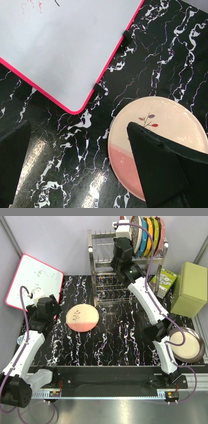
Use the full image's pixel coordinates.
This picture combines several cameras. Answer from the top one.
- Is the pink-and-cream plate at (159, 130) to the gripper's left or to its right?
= right
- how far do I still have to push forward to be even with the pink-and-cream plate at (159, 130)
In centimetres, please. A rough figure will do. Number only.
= 11
